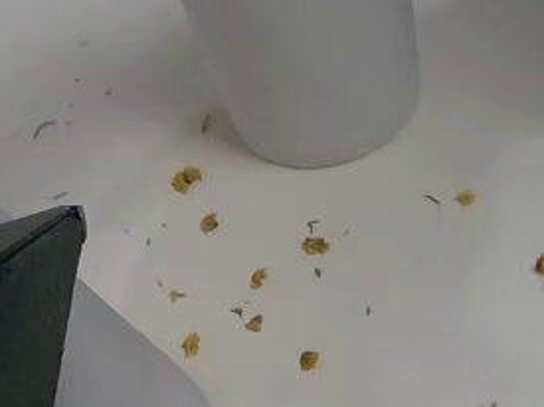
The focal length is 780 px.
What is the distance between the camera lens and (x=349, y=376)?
0.248m

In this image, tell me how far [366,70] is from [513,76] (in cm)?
7.4

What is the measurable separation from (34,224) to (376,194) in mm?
208

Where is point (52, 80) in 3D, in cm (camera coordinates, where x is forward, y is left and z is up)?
(37.1, 10.5, 5.9)

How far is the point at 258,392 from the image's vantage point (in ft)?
0.826

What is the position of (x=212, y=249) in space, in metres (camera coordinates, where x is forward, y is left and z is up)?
(0.291, 0.022, -0.017)

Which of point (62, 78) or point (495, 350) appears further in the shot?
point (62, 78)

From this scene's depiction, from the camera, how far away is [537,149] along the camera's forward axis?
0.284 metres

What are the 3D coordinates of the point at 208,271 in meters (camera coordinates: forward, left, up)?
(0.286, 0.023, -0.025)

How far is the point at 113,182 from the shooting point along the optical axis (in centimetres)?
32.4

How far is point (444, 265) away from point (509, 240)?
0.024 m

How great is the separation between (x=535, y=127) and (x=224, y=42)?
121 millimetres

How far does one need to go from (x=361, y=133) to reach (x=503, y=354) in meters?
0.095

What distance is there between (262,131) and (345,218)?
4.5 centimetres

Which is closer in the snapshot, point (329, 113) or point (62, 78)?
point (329, 113)

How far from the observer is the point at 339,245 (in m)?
0.279

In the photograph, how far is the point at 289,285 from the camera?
0.901 feet

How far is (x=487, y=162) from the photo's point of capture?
0.285 meters

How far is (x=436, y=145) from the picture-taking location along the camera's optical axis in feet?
0.972

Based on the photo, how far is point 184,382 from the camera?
234 mm
